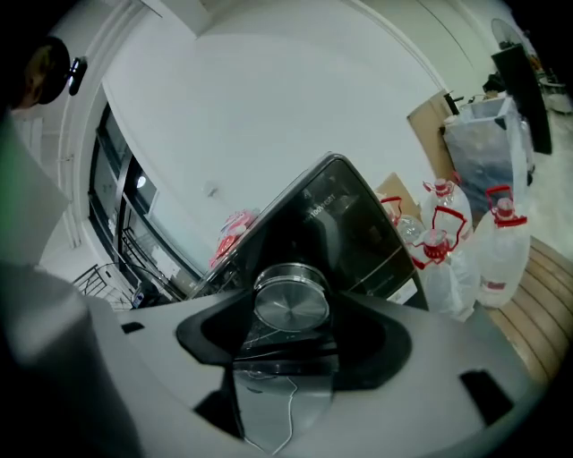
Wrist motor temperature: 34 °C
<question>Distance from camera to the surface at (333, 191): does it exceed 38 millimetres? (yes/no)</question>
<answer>yes</answer>
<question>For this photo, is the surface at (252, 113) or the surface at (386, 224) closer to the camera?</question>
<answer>Weighing the surface at (252, 113) against the surface at (386, 224) for camera distance, the nearer is the surface at (386, 224).</answer>
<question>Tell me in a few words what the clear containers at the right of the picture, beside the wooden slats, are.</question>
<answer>Large plastic bottles</answer>
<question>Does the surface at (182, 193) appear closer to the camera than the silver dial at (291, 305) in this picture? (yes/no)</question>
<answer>no</answer>
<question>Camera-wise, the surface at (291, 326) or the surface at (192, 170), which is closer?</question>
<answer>Comparing how far the surface at (291, 326) and the surface at (192, 170) are from the camera, the nearer is the surface at (291, 326).</answer>
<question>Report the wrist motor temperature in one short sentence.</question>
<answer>The wrist motor temperature is 34 °C.</answer>
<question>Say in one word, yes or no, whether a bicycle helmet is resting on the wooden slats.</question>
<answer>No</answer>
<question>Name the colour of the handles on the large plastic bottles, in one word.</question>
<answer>Red</answer>
